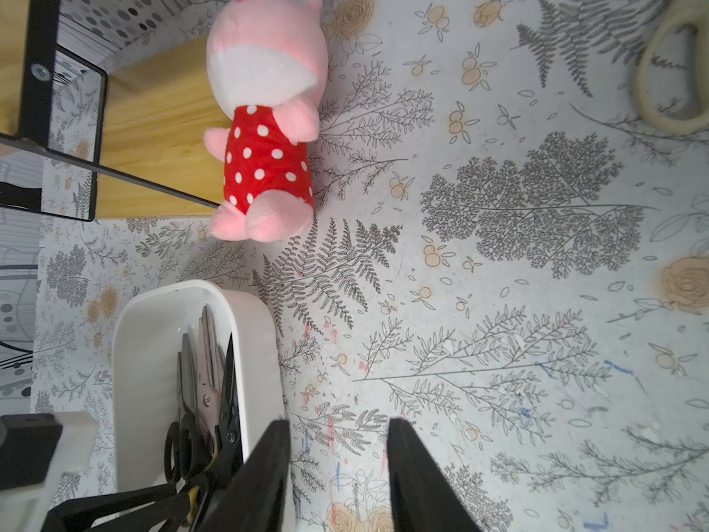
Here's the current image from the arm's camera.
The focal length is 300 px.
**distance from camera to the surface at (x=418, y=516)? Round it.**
About 7 cm.

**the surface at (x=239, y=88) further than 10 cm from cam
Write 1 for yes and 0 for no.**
1

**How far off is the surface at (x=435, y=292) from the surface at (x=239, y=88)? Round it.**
Around 21 cm, point to point.

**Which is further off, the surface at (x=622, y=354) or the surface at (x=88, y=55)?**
The more distant is the surface at (x=88, y=55).

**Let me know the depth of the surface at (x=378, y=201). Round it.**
25 cm, roughly.

